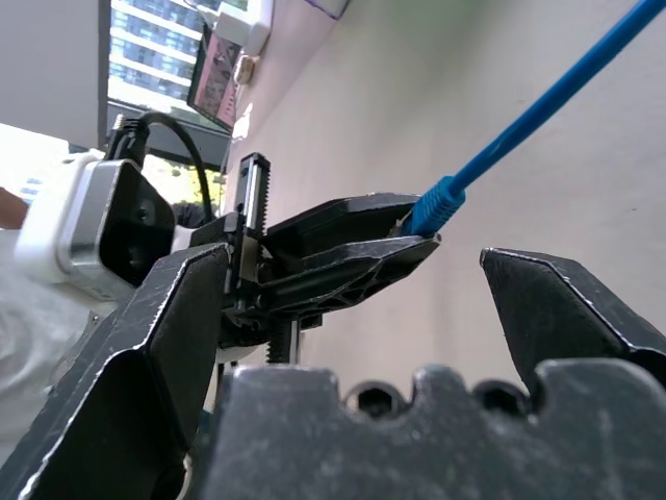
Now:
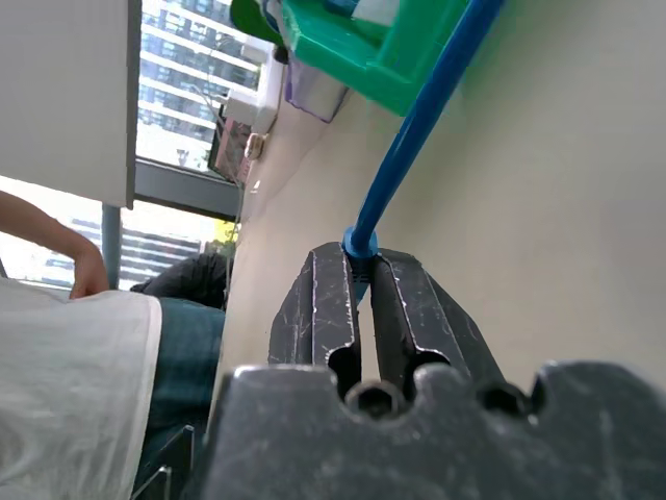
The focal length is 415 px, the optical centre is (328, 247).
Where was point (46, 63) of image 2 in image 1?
out of view
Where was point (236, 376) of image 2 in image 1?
on the gripper
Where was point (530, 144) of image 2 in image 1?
out of view
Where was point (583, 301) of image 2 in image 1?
[613, 66]
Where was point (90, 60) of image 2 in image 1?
out of view
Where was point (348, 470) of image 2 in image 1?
on the gripper
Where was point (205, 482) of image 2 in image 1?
on the gripper
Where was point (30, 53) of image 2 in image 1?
out of view
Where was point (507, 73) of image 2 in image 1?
out of view
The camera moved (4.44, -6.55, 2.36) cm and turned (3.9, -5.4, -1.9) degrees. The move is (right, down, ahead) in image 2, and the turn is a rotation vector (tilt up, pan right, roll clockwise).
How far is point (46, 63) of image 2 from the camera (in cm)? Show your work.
Same point in image 1: out of view, so can't triangulate
Estimated depth ≈ 69.7 cm
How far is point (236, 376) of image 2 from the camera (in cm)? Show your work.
Same point in image 1: it moves with the camera, so can't triangulate
Estimated depth ≈ 5.1 cm
